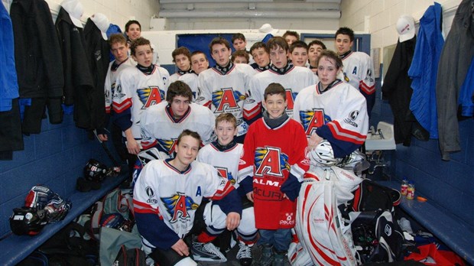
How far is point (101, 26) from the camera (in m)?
3.104
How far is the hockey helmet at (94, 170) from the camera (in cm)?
320.4
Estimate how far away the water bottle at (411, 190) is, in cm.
286.3
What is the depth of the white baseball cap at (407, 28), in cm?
283.8
